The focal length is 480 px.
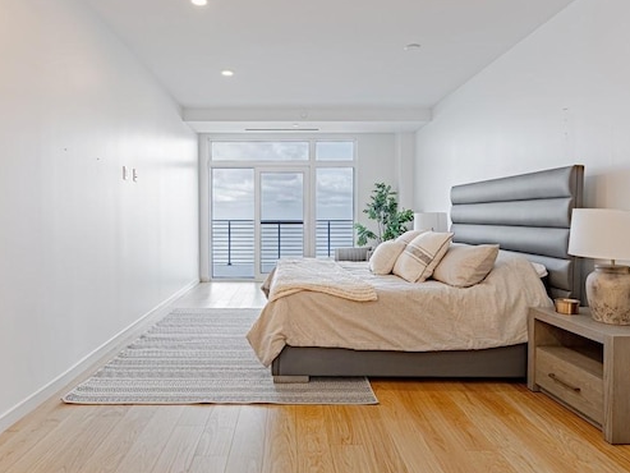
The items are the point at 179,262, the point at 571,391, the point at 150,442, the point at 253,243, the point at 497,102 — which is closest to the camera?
the point at 150,442

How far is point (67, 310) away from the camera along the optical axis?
114 inches

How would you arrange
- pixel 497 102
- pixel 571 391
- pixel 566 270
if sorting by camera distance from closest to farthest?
1. pixel 571 391
2. pixel 566 270
3. pixel 497 102

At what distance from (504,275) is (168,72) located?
367 cm

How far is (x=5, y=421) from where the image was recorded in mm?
2217

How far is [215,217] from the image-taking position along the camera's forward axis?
781 cm

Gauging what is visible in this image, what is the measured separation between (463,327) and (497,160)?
1977 millimetres

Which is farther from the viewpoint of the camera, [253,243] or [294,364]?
[253,243]

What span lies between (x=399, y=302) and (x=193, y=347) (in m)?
1.68

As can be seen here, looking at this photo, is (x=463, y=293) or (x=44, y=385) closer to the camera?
(x=44, y=385)

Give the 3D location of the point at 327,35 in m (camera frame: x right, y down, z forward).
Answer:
(0.10, -1.61, 3.82)

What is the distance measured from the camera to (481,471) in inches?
78.8

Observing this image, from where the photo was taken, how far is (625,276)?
250cm

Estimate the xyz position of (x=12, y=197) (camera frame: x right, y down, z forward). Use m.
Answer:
(-1.51, -0.19, 2.28)

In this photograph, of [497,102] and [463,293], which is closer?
[463,293]

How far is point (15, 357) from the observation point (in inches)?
91.3

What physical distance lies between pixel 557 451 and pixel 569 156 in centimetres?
199

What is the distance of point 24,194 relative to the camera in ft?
7.84

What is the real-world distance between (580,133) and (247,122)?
436 cm

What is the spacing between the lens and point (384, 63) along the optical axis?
4.60 meters

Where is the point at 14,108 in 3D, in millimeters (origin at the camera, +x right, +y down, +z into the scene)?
(-1519, -650, 2307)

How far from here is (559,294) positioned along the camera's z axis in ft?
10.4

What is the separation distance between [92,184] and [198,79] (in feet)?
7.31
